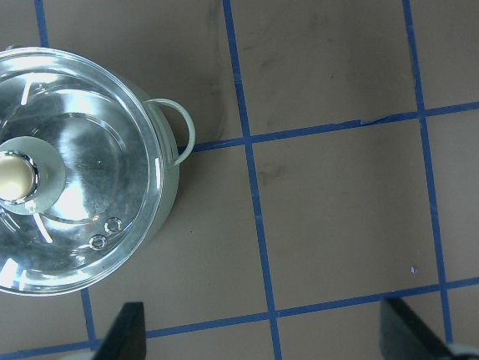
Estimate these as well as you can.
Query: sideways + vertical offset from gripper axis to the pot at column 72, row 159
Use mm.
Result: Left 189 millimeters / up 38 millimeters.
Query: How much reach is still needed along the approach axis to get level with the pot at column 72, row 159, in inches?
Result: Approx. 10.8 inches.
